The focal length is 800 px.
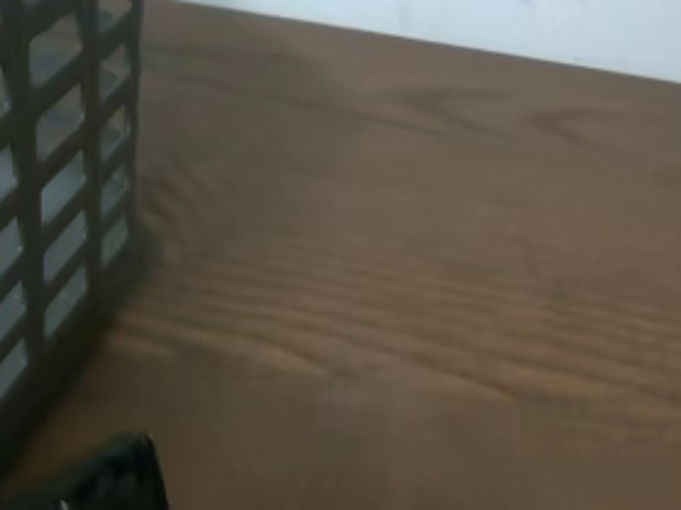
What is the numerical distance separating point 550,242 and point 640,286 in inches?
2.06

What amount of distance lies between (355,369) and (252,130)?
19.4cm

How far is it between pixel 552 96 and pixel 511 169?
11.1 centimetres

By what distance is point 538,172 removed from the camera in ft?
1.492

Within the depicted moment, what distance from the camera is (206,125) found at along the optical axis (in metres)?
0.472

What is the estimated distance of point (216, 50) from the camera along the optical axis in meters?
0.551

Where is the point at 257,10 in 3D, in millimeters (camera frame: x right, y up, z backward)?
(-59, 182, -606)

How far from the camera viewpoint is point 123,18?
0.853 ft

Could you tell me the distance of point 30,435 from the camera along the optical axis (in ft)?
0.992

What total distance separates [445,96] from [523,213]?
136mm

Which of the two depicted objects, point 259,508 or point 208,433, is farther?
point 208,433

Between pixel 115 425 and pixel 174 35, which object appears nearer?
pixel 115 425

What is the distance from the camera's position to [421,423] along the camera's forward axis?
1.014 feet

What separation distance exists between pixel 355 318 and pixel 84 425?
109 mm

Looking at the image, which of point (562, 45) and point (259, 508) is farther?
point (562, 45)

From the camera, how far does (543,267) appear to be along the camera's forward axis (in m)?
0.384

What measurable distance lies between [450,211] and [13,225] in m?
0.233

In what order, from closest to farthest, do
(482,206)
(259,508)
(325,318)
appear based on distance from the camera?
(259,508), (325,318), (482,206)

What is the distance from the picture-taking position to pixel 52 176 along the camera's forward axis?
247 mm

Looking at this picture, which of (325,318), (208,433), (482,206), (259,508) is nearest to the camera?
(259,508)

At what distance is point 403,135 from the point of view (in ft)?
1.570

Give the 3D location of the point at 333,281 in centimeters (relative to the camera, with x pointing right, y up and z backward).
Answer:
(-0.2, -1.2, -37.1)

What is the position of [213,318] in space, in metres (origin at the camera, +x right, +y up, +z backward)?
(-0.050, -0.026, -0.351)
